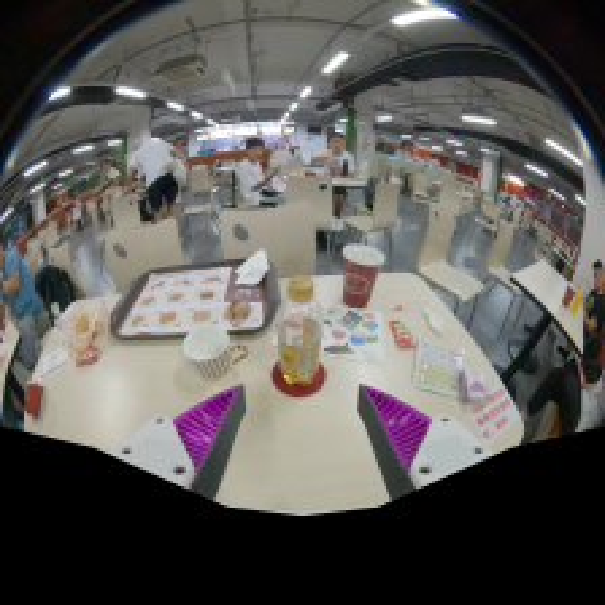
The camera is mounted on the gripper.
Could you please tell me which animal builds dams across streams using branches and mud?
The beaver

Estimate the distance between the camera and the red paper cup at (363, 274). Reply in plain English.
I'd say 18.4in.

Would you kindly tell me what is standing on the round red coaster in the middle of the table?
A bottle of yellowish liquid

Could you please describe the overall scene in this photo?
The photo shows a large indoor dining area with many pale tables and chairs, and several people sitting or standing in the background. In the foreground, a light-coloured table holds a tray, some cups, a bottle and scattered papers and wrappers. Two gripper fingers with purple ridged inner surfaces reach in from the bottom of the view.

